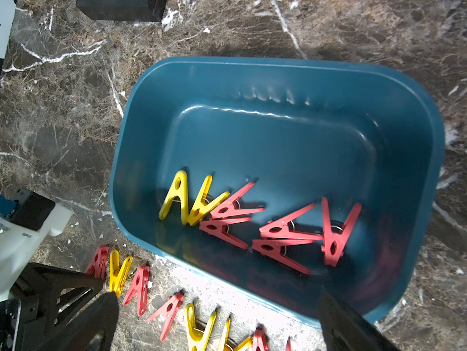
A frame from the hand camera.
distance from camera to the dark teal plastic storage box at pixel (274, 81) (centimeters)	16.8
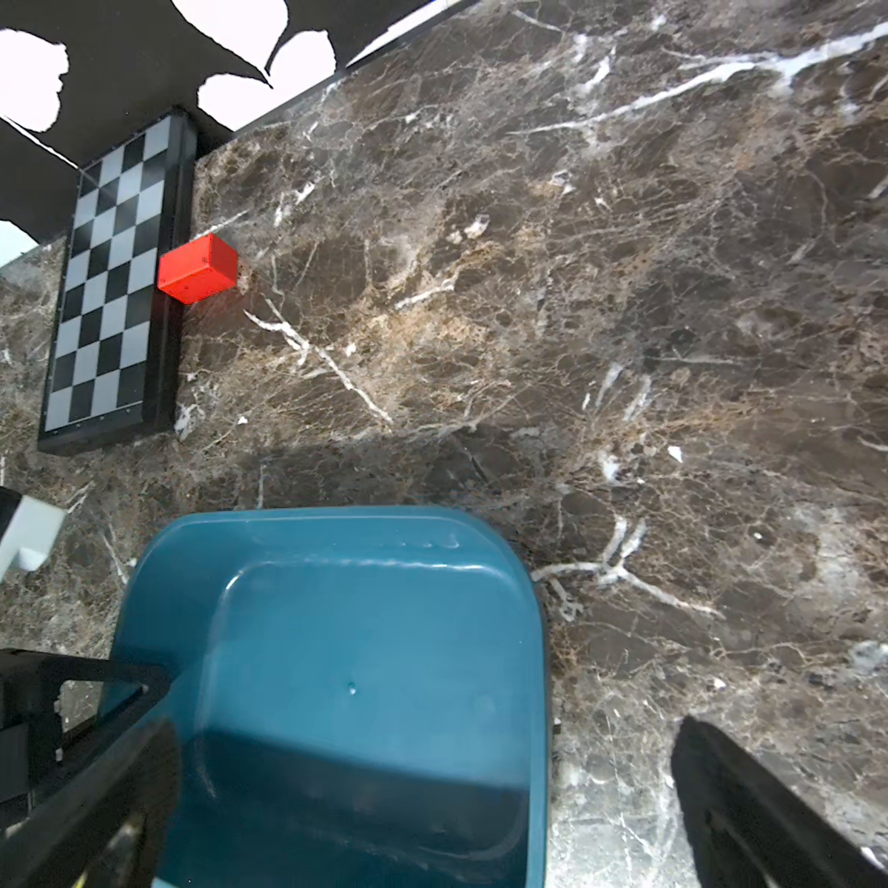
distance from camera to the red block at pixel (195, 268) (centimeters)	38.9
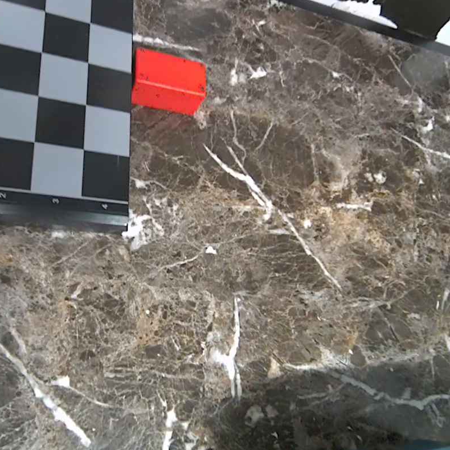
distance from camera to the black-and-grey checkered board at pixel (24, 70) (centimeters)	25.9
